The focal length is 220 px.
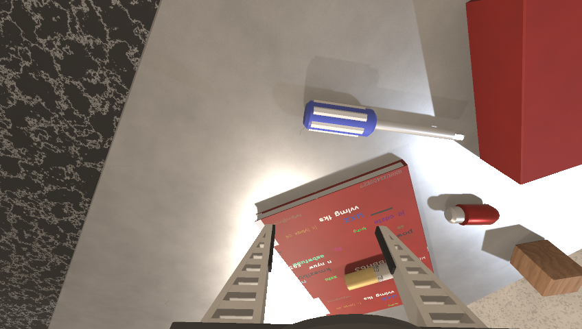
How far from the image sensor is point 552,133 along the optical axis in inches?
6.25

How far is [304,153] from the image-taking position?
21.7 centimetres

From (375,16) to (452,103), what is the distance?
0.102 m

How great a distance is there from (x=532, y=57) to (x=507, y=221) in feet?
0.717

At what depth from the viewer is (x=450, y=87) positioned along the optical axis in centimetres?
18.7

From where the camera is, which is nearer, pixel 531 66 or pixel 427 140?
pixel 531 66

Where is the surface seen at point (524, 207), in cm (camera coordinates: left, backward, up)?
(-26.7, -25.5, -4.9)

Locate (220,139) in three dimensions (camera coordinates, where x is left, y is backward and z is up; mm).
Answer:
(66, -209, 23)

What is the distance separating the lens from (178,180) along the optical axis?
0.232 meters

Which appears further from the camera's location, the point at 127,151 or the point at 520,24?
the point at 127,151

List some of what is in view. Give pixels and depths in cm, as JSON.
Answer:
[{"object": "book", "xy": [346, 238], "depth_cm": 26.1}, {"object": "plug", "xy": [471, 214], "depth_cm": 23.3}, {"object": "screwdriver", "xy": [363, 122], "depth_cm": 17.7}, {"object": "battery", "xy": [368, 276], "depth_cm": 27.5}, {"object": "box", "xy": [527, 84], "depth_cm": 14.1}, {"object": "block", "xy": [547, 268], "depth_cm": 25.6}]

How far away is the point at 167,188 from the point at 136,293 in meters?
0.218

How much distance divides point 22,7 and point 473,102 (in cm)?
143.5

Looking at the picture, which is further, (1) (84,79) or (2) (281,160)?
(1) (84,79)

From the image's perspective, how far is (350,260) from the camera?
281 millimetres

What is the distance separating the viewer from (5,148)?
1.127 metres

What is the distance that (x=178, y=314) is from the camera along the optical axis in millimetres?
365

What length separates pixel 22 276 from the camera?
5.439ft
